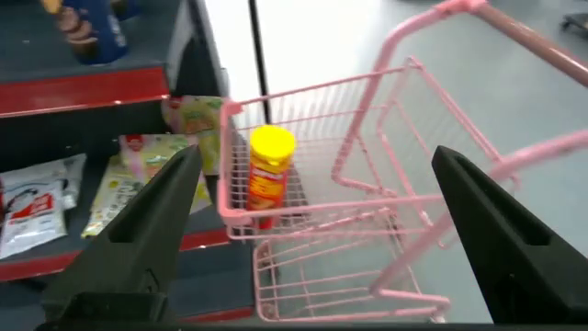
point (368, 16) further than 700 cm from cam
no
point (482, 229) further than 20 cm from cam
no
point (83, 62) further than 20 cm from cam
yes
